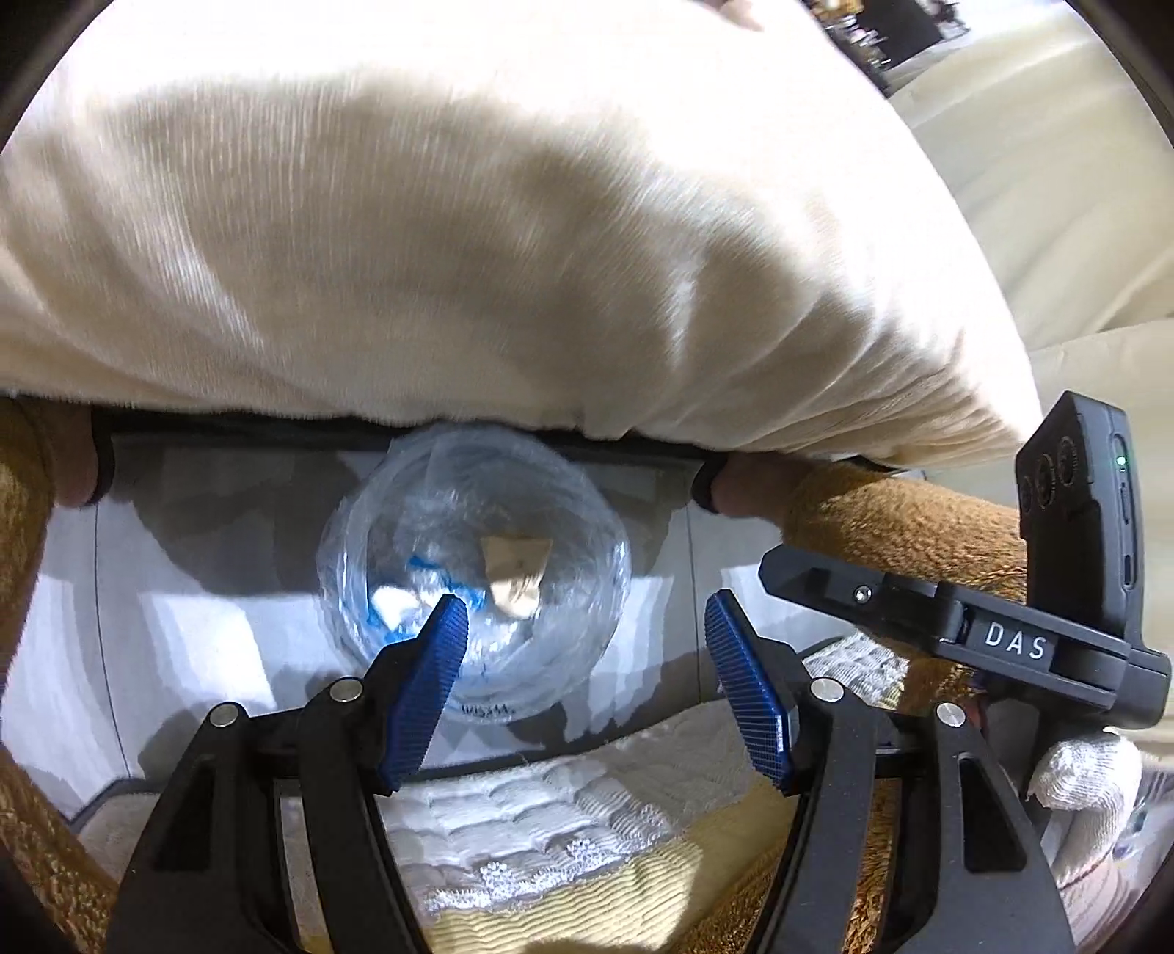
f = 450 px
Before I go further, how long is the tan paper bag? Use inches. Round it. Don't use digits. Three inches.
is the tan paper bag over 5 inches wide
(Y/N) N.
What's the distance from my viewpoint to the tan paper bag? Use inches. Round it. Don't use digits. Nineteen inches.
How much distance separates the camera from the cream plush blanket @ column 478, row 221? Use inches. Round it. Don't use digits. Three inches.
